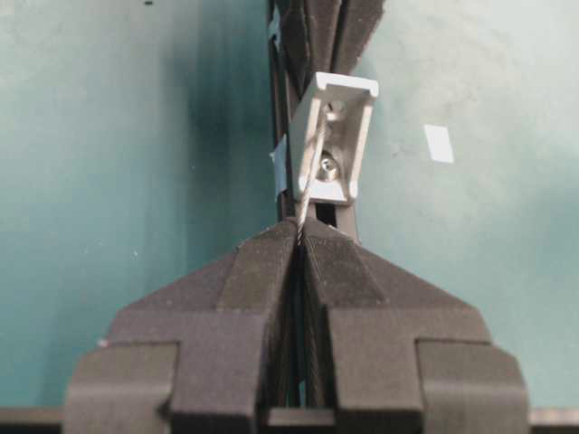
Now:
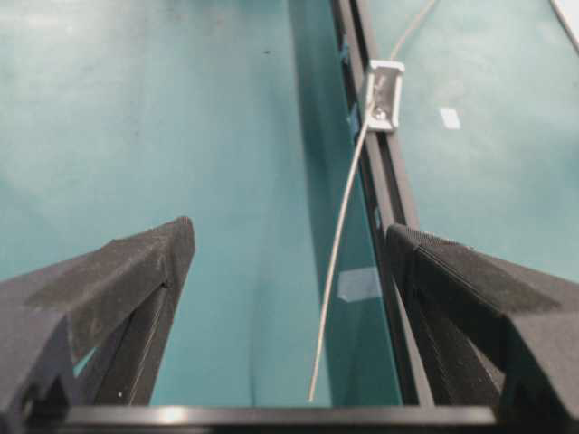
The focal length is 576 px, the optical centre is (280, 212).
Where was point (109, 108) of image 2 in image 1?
out of view
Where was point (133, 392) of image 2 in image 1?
on the gripper
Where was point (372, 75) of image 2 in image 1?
[318, 99]
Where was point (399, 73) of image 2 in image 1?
[368, 98]
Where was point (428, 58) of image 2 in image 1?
[411, 31]
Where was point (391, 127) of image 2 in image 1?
[345, 198]
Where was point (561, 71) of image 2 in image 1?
out of view
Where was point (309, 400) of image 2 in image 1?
out of view
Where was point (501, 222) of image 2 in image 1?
[507, 343]
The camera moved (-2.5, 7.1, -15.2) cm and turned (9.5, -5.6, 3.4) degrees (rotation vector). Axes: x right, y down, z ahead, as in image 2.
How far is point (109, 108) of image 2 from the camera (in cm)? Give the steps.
Match in image 1: out of view, so can't triangulate
Depth ≈ 35.4 cm
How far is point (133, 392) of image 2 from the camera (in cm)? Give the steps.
Match in image 1: it moves with the camera, so can't triangulate
Depth ≈ 12.6 cm
